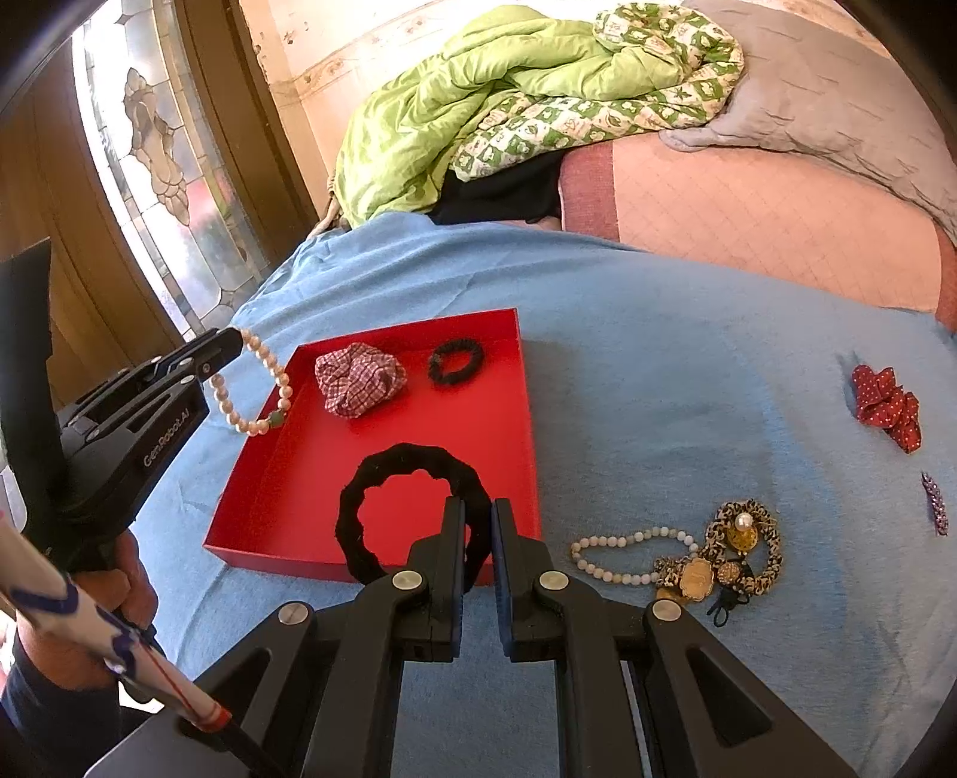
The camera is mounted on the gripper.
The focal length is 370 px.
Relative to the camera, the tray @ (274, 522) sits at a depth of 24.9 centimeters.
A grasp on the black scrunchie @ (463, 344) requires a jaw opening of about 5.5 centimeters.
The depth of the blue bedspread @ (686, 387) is 26.2 centimeters.
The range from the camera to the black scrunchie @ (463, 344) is 34.5 centimeters.
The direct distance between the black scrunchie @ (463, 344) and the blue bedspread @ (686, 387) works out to 20.5 centimeters.
